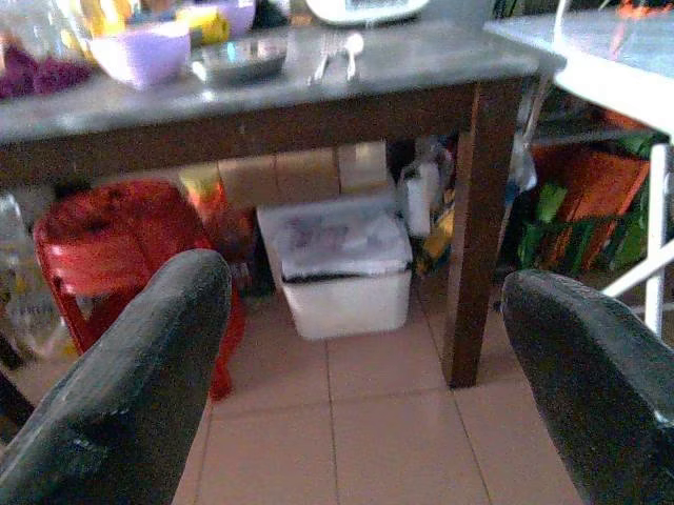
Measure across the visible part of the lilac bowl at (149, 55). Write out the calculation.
Actual size ~ 12.3 cm
Edges: (103, 67), (189, 45)
Size in the image = sqrt((189 - 103)**2 + (67 - 45)**2) = 89 px
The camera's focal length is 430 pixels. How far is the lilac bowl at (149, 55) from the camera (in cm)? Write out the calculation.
Depth = focal length * actual size / size in the image = 430 * 12.3 / 89 = 59.4 cm
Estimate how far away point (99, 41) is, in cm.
57.6
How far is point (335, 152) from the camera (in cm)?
109.8
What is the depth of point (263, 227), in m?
1.17
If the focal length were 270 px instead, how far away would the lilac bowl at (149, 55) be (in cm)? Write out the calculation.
Depth = focal length * actual size / size in the image = 270 * 12.3 / 89 = 37.3 cm
